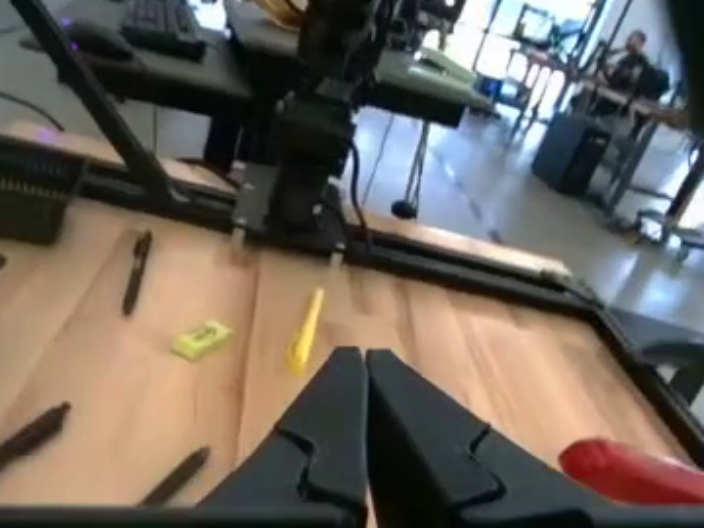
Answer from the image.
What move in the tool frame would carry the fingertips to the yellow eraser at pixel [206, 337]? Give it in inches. 4 in left, 7 in down and 14 in forward
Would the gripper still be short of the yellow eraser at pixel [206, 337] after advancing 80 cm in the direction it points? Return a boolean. false
